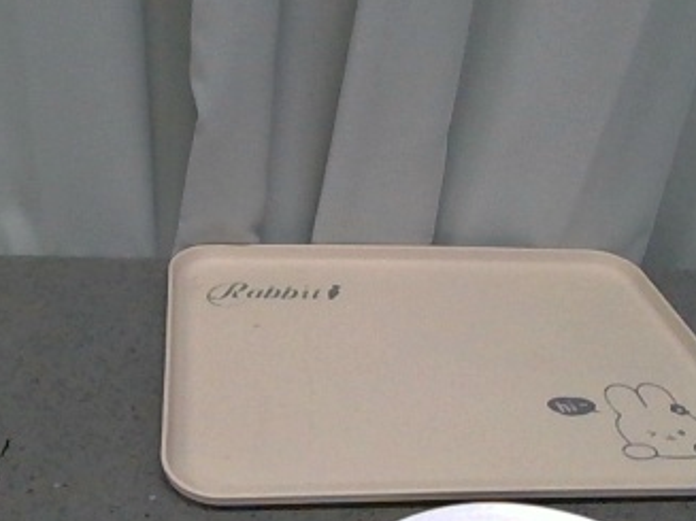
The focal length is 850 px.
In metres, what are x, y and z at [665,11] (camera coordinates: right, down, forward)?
(0.225, -0.177, 0.641)

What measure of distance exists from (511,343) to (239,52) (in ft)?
0.92

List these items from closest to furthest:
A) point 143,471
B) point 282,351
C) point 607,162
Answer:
point 143,471 < point 282,351 < point 607,162

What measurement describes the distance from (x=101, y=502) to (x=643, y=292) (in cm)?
46.4

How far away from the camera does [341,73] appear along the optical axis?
0.62 metres

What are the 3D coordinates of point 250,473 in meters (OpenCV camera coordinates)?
(-0.056, 0.120, 0.472)

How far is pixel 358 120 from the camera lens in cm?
62.4

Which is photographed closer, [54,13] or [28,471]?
[28,471]

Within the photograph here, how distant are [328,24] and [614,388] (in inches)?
12.48

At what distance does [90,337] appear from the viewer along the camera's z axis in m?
0.57

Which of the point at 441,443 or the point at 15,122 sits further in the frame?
the point at 15,122

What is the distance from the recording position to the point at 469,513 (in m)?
0.42

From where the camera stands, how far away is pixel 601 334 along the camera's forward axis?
2.124 feet

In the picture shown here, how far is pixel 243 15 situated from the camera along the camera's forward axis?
0.57 m

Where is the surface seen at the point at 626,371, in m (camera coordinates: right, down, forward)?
(0.193, 0.078, 0.610)

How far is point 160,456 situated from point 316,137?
278mm

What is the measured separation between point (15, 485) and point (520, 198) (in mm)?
442

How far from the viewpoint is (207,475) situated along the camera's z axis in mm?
466

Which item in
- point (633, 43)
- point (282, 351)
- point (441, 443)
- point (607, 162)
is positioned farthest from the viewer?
point (607, 162)

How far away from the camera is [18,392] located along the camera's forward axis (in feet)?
1.67

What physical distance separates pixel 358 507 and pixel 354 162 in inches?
10.87

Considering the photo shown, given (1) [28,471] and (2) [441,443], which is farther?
(2) [441,443]

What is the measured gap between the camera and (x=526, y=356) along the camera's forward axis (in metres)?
0.61
